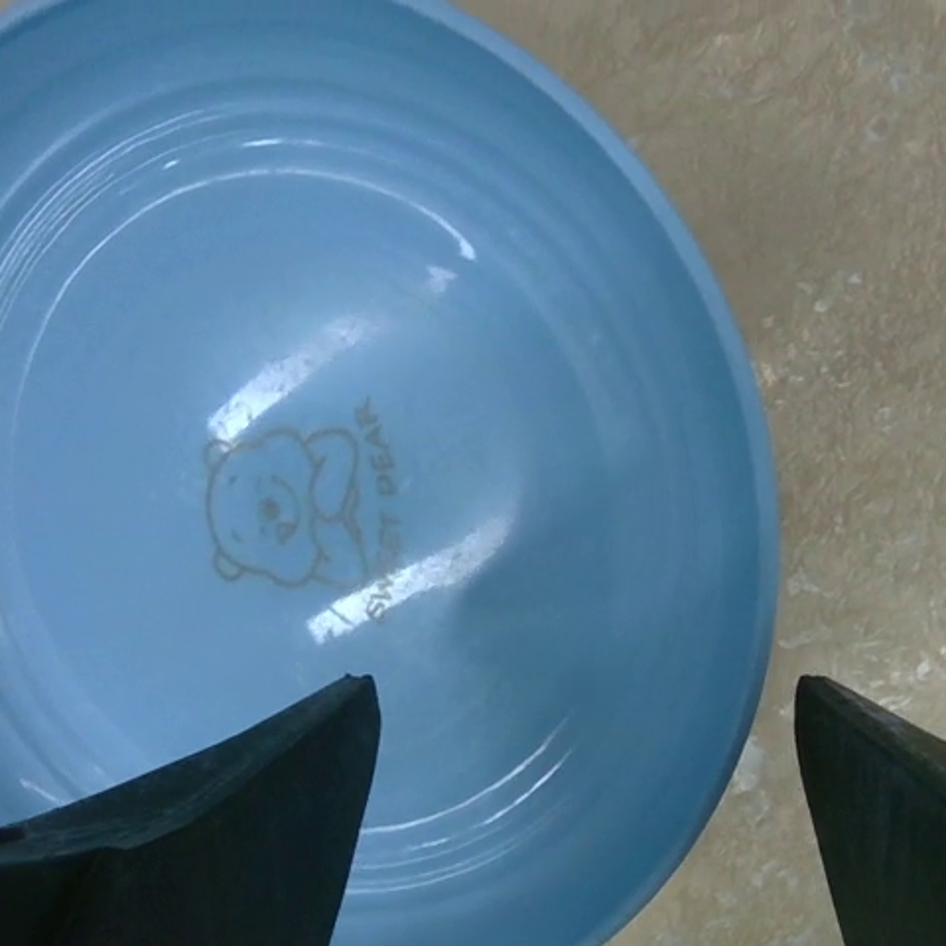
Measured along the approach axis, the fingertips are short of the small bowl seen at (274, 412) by 5 centimeters.
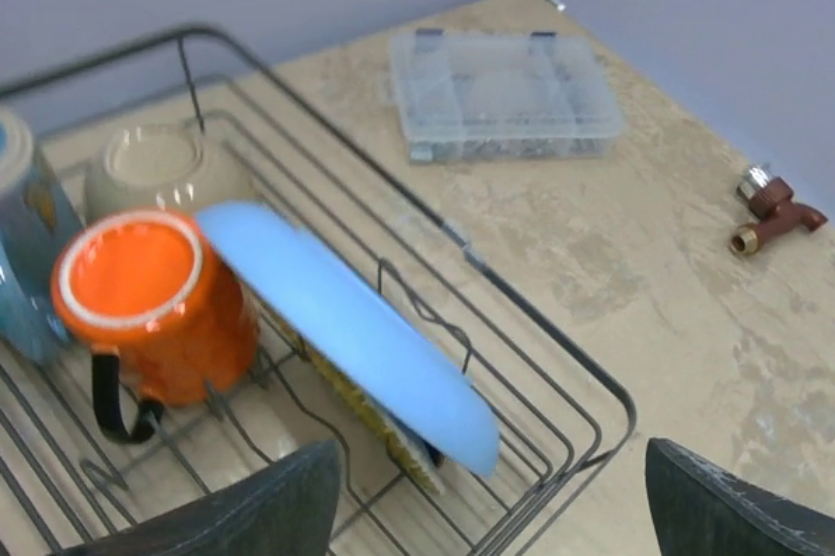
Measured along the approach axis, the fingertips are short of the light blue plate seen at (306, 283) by 10 centimeters.
